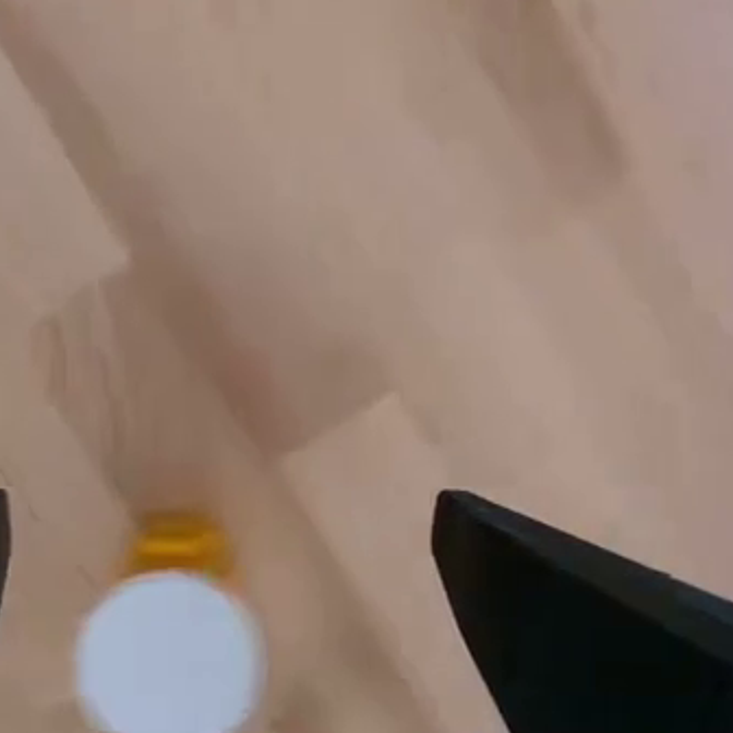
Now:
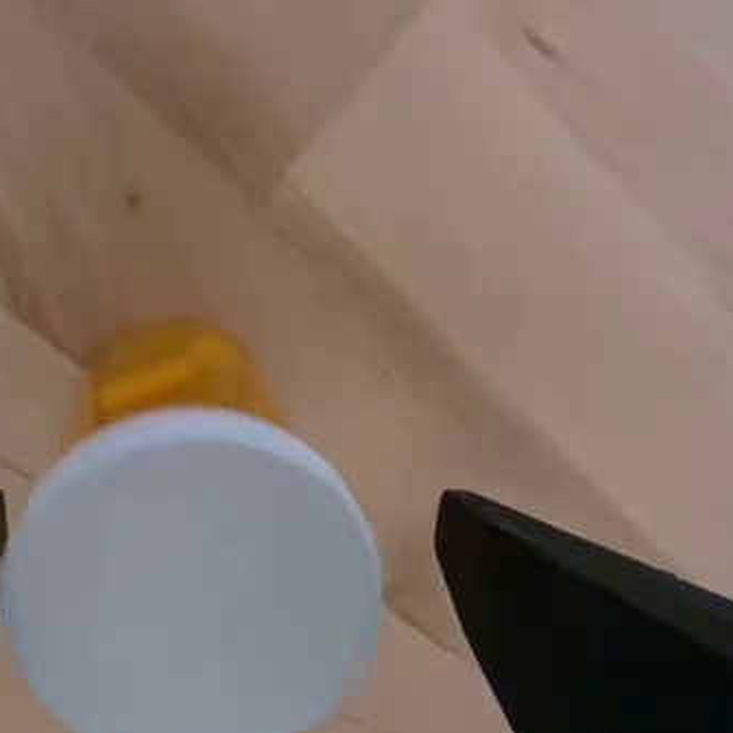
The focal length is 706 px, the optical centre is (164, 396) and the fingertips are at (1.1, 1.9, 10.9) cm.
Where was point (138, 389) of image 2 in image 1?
[166, 549]
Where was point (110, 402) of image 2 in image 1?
[148, 552]
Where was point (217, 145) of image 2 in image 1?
[254, 424]
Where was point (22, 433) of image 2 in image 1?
[96, 556]
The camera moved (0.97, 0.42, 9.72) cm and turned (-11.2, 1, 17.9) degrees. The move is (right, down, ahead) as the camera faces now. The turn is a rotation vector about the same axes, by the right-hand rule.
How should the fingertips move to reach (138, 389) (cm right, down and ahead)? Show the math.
Match in image 1: (166, 549)
Lens distortion: small
With the camera's turn undone = (166, 549) rotated by (11.2, -1, -17.9) degrees = (179, 405)
Parallax in x = 179 − 138 = 41 px
Pixels from centre = 179 − 164 = 15 px
Depth = (focal length × move right − pixels from centre × move ahead) ÷ parallax = (706 × 0.97 − 15 × 9.72) ÷ 41 = (684.82 − 145.8) ÷ 41 = 539.02 ÷ 41 = 13.1 cm
Right of the camera = (x − centre x) × depth ÷ focal length = (138 − 164) × 13.1 ÷ 706 = -0.5 cm
Down from the camera = (y − centre y) × depth ÷ focal length = (389 − 396) × 13.1 ÷ 706 = -0.1 cm
Offset = (right, down, depth) − fingertips = (-0.5, -0.1, 13.1) − (1.1, 1.9, 10.9) = (-1.6, -2.0, 2.2) cm
Between the fingers? no
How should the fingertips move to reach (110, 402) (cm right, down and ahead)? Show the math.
Match in image 1: (148, 552)
Lens distortion: small
With the camera's turn undone = (148, 552) rotated by (11.2, -1, -17.9) degrees = (163, 413)
Parallax in x = 163 − 110 = 53 px
Pixels from centre = 163 − 164 = -1 px
Depth = (focal length × move right − pixels from centre × move ahead) ÷ parallax = (706 × 0.97 − (-1) × 9.72) ÷ 53 = (684.82 − (-9.72)) ÷ 53 = 694.54 ÷ 53 = 13.1 cm
Right of the camera = (x − centre x) × depth ÷ focal length = (110 − 164) × 13.1 ÷ 706 = -1.0 cm
Down from the camera = (y − centre y) × depth ÷ focal length = (402 − 396) × 13.1 ÷ 706 = 0.1 cm
Offset = (right, down, depth) − fingertips = (-1.0, 0.1, 13.1) − (1.1, 1.9, 10.9) = (-2.1, -1.8, 2.2) cm
Between the fingers? no
